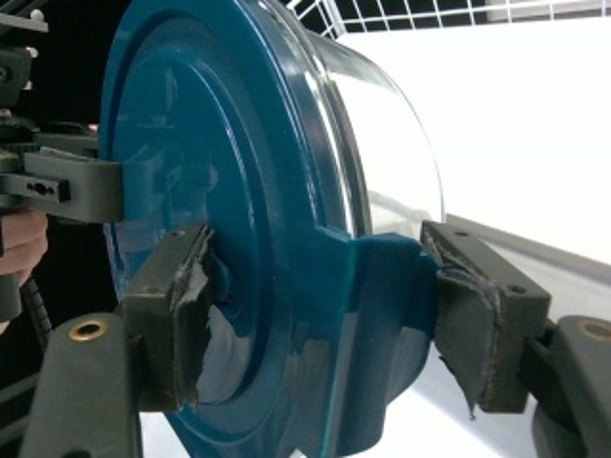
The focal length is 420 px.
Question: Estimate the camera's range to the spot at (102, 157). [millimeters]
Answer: Depth: 189 mm.

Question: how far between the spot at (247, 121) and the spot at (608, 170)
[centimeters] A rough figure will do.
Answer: ~42 cm

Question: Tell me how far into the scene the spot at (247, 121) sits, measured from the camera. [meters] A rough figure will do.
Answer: That's 0.09 m.

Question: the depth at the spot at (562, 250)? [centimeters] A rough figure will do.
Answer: Its depth is about 37 cm.

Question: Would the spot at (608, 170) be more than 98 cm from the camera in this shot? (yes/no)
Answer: No

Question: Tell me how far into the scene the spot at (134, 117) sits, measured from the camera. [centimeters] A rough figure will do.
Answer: The depth is 16 cm.

